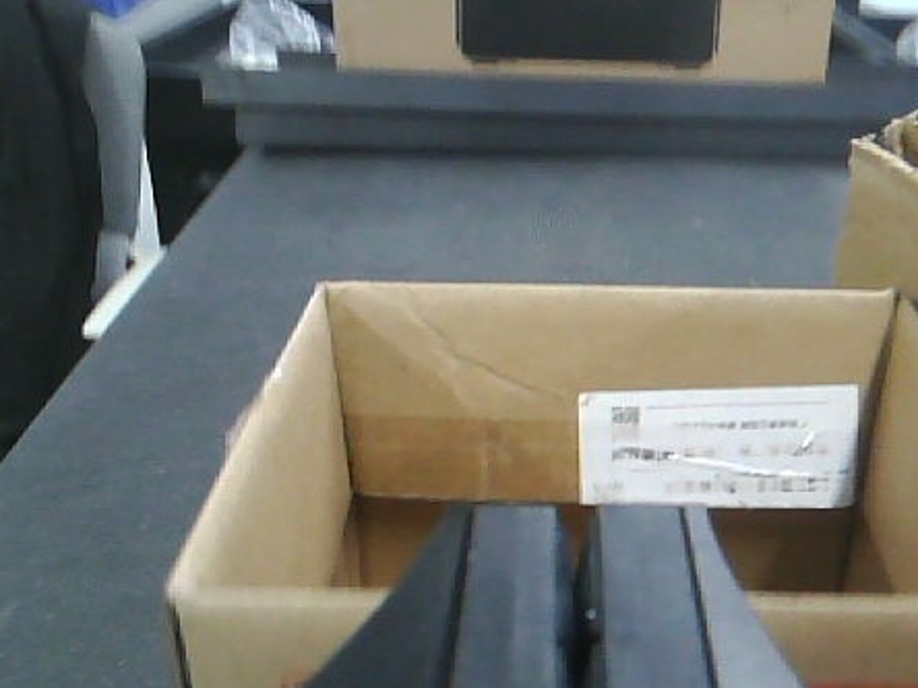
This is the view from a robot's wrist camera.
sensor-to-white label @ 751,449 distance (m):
0.34
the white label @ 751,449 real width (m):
0.04
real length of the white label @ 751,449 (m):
0.09
